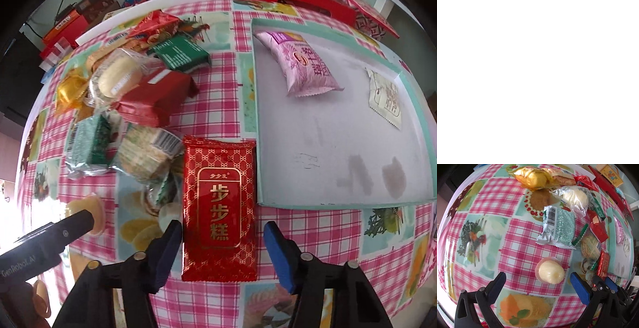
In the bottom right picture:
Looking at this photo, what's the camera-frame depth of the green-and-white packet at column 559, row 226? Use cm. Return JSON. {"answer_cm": 10.4}
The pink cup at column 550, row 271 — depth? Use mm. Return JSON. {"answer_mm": 98}
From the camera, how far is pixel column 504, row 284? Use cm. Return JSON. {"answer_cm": 11.6}
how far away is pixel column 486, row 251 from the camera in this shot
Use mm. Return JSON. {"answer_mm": 114}
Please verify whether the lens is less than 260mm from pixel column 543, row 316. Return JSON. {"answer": true}
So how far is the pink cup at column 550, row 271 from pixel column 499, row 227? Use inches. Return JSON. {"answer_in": 4.3}
